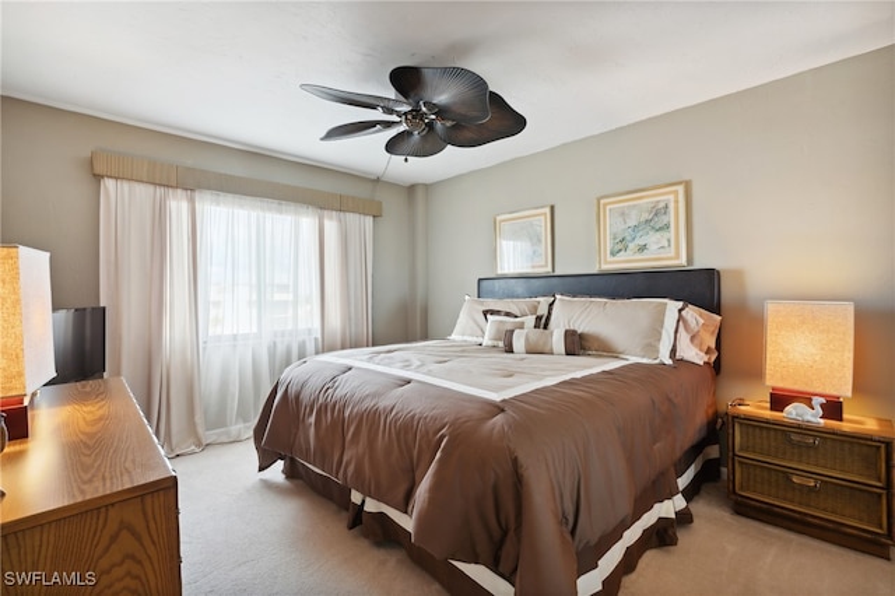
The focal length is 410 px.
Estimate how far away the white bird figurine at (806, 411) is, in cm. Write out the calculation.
Edges: (783, 410), (822, 415)
Physical size ≈ 20.4 cm
Size in the image = sqrt((822 - 783)^2 + (415 - 410)^2) = 39 px
Distance from the camera = focal length * physical size / size in the image = 410 * 20.4 / 39 = 214.5 cm
